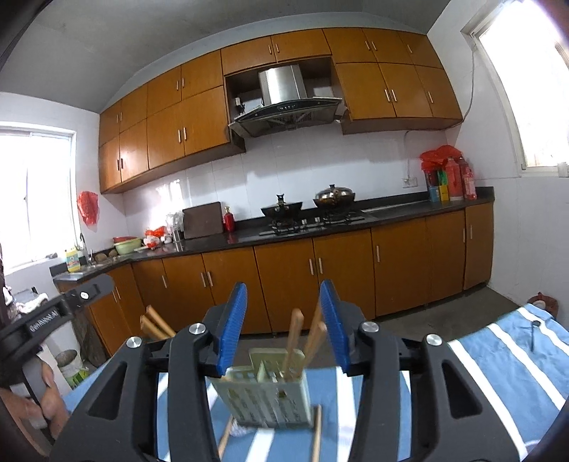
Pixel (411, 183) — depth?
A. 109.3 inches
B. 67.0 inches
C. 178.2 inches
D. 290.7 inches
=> B. 67.0 inches
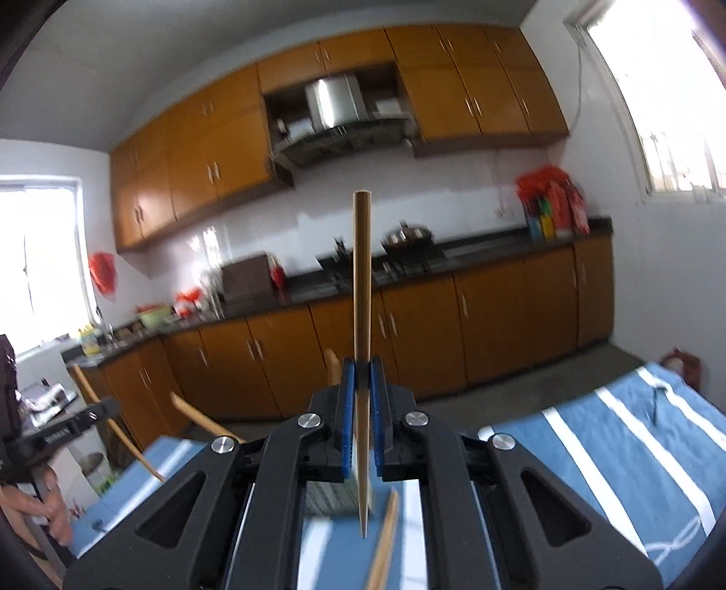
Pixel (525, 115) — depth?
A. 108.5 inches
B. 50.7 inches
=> B. 50.7 inches
